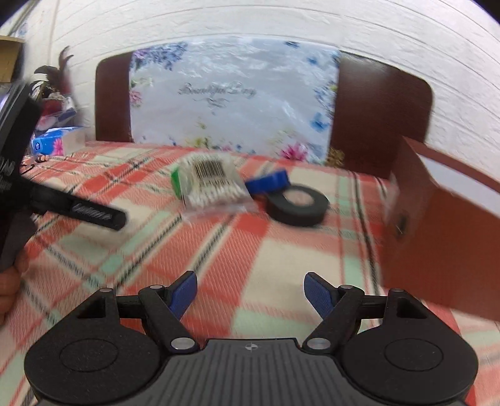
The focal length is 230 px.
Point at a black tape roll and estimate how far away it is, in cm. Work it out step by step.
Location: (285, 212)
Edge pixels: (267, 198), (325, 212)
Size in the image = sqrt((325 - 267)**2 + (212 - 198)**2) = 60 px
True size ~ 6.8 cm
Depth = focal length * true size / size in the image = 230 * 6.8 / 60 = 26.1 cm
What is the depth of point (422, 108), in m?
0.33
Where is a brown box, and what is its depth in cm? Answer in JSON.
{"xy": [441, 243], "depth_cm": 13.2}
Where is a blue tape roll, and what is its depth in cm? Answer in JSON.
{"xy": [277, 181], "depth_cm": 27.1}
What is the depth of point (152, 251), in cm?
19.1
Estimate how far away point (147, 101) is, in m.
0.46
